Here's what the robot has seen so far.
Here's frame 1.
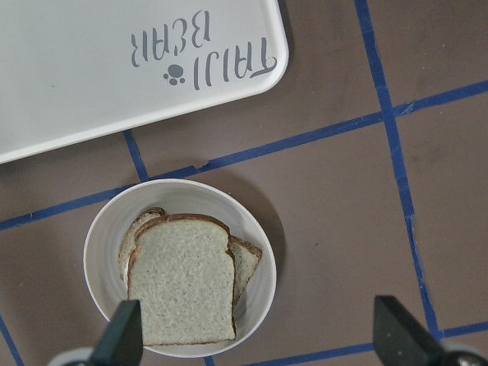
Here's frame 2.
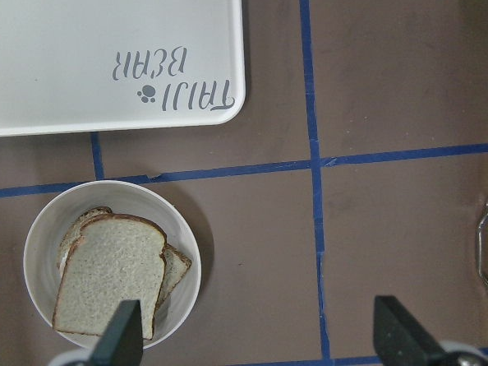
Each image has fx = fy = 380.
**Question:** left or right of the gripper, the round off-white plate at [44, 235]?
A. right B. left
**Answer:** B.

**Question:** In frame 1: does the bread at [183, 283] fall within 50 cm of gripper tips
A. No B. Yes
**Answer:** B.

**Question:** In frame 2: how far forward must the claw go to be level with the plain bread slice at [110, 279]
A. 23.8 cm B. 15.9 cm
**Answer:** A.

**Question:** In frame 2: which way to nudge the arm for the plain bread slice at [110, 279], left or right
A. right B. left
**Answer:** B.

